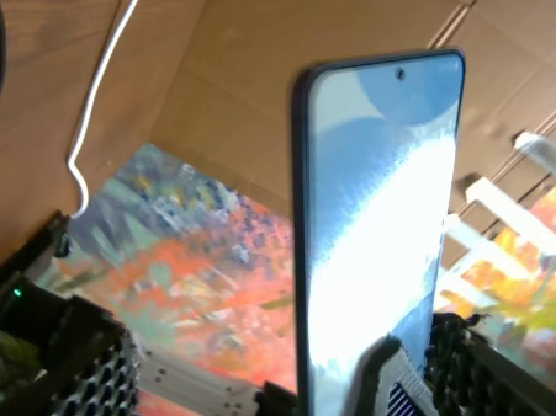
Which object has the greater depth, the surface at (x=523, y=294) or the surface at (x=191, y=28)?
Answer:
Depth comparison of the surface at (x=523, y=294) and the surface at (x=191, y=28): the farther is the surface at (x=523, y=294).
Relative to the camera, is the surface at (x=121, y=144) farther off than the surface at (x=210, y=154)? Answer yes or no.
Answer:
no
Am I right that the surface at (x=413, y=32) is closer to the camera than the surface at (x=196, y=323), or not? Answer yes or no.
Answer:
yes
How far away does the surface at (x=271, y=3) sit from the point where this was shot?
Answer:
The photo places the surface at (x=271, y=3) at a depth of 78.4 centimeters.
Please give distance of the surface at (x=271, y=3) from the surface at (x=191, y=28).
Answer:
The direct distance between the surface at (x=271, y=3) and the surface at (x=191, y=28) works out to 16.6 centimeters.
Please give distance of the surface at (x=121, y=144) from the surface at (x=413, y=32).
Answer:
Between the surface at (x=121, y=144) and the surface at (x=413, y=32), the distance is 60.4 centimeters.
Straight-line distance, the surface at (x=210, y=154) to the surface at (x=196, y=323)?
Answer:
Between the surface at (x=210, y=154) and the surface at (x=196, y=323), the distance is 63.7 centimeters.
